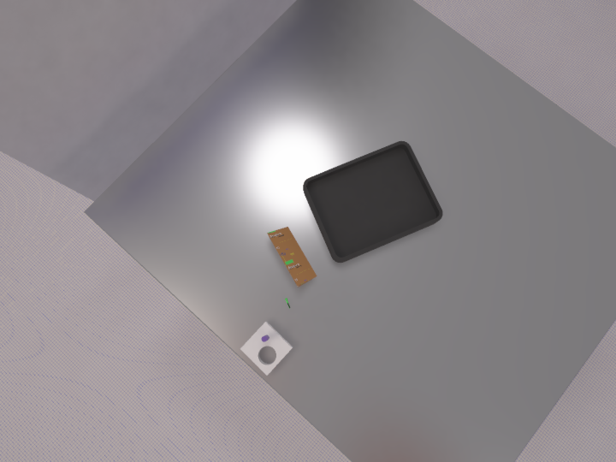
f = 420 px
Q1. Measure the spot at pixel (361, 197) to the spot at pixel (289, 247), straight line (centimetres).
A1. 16.6 cm

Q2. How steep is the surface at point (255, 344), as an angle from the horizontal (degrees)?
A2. 1°

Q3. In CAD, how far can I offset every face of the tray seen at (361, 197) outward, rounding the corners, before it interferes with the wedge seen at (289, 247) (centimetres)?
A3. 4.1 cm

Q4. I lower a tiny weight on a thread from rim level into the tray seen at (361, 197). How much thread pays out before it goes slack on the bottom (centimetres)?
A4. 1.9 cm

